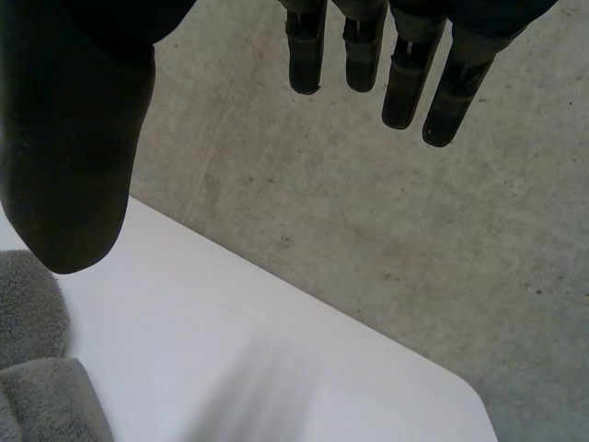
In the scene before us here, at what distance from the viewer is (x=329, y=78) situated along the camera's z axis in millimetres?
630

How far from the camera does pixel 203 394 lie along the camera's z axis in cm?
39.1

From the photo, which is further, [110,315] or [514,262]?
[514,262]

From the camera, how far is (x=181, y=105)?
2.311 ft

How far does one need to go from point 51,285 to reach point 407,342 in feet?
1.947

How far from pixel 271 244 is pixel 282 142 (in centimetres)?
19.9

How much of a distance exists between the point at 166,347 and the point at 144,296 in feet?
0.324

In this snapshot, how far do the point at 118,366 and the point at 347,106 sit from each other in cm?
51.5

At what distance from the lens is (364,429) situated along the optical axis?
0.439m

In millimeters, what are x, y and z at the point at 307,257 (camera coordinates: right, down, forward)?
(32, 76, 706)

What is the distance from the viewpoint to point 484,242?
0.623m

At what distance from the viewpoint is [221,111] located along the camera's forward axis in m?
0.688

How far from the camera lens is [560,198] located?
58.1cm

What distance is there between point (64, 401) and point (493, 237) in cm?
63.6

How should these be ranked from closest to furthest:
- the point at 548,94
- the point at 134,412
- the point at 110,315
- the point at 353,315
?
the point at 134,412
the point at 110,315
the point at 548,94
the point at 353,315

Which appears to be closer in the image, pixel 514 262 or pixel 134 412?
pixel 134 412

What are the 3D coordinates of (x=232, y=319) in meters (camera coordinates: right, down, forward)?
(-0.087, 0.149, 0.535)

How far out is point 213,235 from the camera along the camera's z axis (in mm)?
745

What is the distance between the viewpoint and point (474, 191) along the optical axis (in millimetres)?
610

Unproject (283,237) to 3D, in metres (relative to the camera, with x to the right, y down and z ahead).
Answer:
(-0.014, 0.037, 0.709)

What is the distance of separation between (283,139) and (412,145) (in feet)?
0.748

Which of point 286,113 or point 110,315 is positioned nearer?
point 110,315

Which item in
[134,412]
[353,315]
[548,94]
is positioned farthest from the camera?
[353,315]
